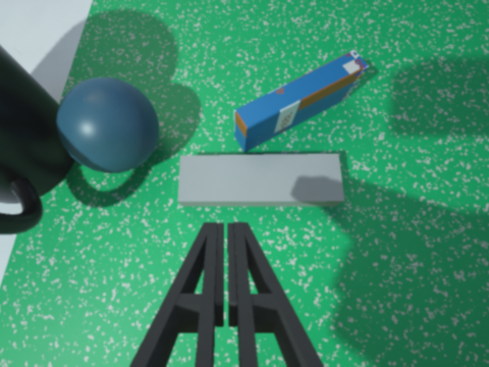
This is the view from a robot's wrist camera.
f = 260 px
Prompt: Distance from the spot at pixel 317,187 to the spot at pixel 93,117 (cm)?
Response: 12.9 centimetres.

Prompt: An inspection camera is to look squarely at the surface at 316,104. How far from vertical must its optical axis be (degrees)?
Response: 90°.

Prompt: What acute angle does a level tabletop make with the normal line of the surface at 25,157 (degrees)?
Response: 3°.

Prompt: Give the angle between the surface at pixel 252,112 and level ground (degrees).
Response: 0°.

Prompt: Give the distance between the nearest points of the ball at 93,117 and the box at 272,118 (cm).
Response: 4.7 centimetres.

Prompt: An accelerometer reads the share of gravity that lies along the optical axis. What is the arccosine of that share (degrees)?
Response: 17°.

